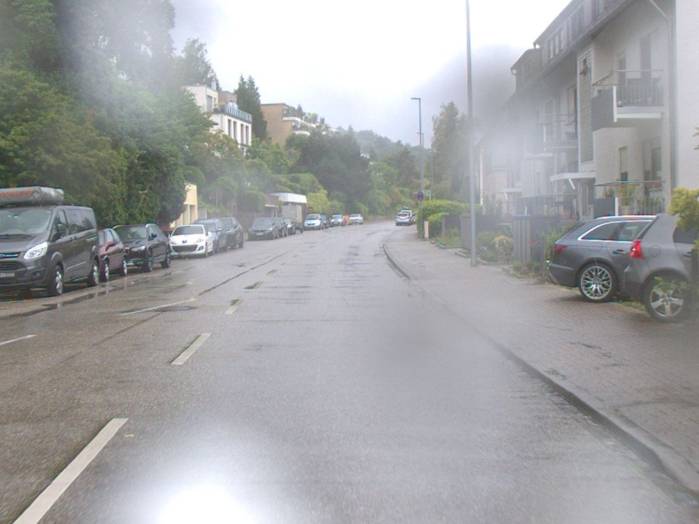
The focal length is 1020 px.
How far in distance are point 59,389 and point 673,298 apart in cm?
690

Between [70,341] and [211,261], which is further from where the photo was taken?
[211,261]

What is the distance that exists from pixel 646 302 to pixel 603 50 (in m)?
20.0

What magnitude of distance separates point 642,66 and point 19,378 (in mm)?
23071

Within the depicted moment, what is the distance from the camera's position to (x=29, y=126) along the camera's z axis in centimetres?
3316

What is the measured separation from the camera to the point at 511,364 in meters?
11.8

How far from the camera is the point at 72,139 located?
34.4m

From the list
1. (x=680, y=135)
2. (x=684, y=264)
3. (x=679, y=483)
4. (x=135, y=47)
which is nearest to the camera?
(x=679, y=483)

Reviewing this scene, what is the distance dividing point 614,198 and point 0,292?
17.2 metres

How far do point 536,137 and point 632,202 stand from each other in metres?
10.0

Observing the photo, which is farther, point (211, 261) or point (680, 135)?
point (211, 261)

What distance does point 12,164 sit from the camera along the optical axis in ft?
106

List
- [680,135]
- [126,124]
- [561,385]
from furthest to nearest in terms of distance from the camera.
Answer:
1. [126,124]
2. [680,135]
3. [561,385]

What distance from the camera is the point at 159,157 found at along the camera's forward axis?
48284 mm

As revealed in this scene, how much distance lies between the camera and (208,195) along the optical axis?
7857 centimetres

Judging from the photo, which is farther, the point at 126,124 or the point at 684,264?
the point at 126,124

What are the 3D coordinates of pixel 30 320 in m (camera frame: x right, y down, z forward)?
(-6.68, 1.17, 21.43)

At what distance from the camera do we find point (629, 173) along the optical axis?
3099 cm

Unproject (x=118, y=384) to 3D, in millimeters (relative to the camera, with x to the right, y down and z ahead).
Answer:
(-2283, 1151, 10127)

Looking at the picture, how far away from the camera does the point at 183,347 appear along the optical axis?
13353 millimetres

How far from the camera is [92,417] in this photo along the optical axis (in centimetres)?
843

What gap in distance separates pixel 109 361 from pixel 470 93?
2026cm

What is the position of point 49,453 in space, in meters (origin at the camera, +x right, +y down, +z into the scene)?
(-2.08, 1.26, 7.13)
